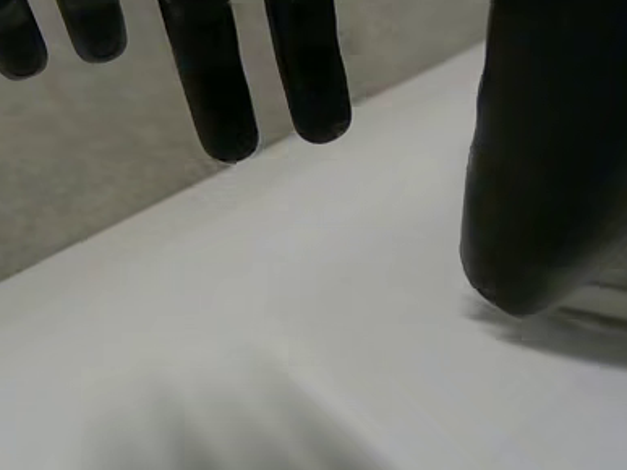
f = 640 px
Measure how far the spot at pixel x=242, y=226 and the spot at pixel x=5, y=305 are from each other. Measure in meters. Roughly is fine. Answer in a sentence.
From the spot at pixel x=242, y=226 to the spot at pixel x=5, y=305 it is 0.22 m.
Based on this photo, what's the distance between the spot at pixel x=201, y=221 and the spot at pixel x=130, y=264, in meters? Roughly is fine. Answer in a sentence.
Measured point to point, the spot at pixel x=201, y=221 and the spot at pixel x=130, y=264 are 0.08 m apart.
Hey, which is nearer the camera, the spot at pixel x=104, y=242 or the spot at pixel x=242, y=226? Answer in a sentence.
Checking the spot at pixel x=104, y=242 against the spot at pixel x=242, y=226, the one with less depth is the spot at pixel x=242, y=226.
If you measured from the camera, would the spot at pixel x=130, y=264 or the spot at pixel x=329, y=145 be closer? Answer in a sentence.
Comparing how far the spot at pixel x=130, y=264 and the spot at pixel x=329, y=145 are from the camera, the nearer is the spot at pixel x=130, y=264.
